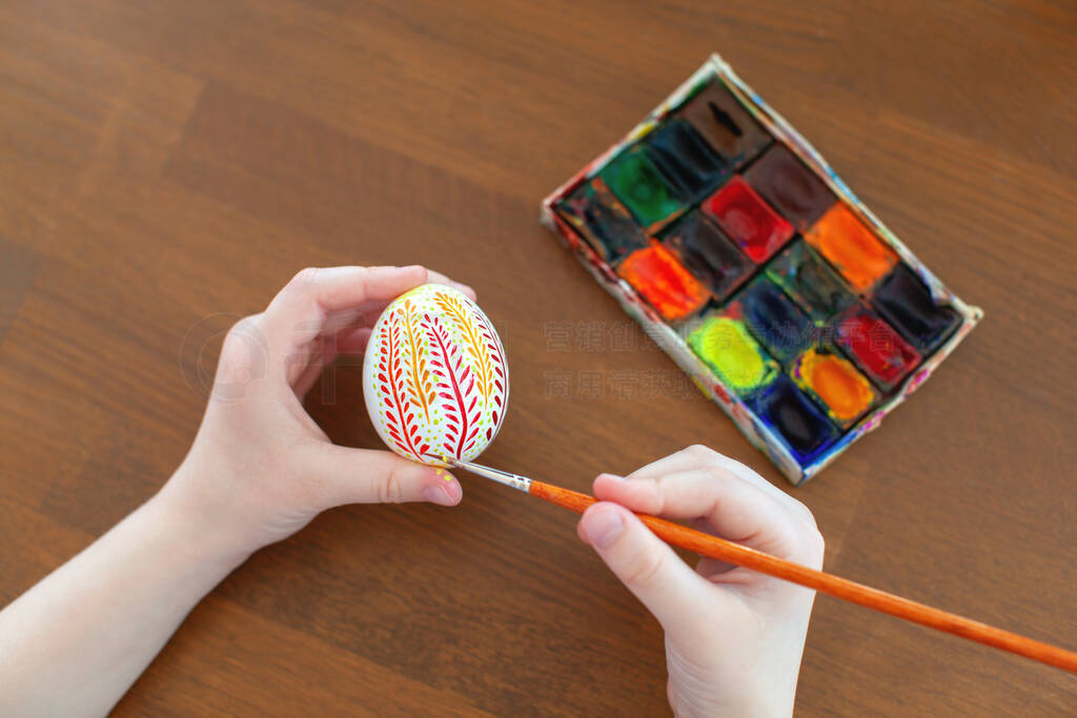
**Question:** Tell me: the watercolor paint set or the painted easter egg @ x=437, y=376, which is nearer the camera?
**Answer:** Between the painted easter egg @ x=437, y=376 and the watercolor paint set, the nearer to the camera turns out to be the painted easter egg.

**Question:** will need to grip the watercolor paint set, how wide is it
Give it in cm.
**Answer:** The width of the watercolor paint set is 9 cm.

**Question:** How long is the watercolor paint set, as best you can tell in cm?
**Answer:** The physical length of the watercolor paint set comes to roughly 14 cm.

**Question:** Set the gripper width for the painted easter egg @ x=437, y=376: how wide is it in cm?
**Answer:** The width of the painted easter egg @ x=437, y=376 is 4 cm.

